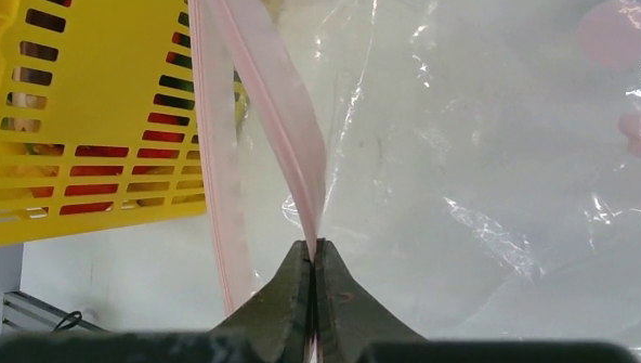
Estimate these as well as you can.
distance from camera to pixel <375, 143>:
36.5 centimeters
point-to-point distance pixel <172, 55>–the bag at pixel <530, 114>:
26.1 centimeters
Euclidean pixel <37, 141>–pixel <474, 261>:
29.6 centimeters
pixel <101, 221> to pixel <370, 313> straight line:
32.4 centimeters
